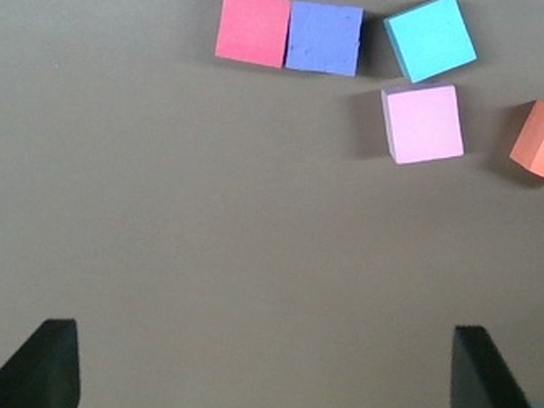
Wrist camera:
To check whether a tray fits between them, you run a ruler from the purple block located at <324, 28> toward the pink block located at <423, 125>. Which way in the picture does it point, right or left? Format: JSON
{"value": "right"}
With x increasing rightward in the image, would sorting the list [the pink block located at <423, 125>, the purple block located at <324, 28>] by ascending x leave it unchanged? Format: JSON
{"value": "no"}
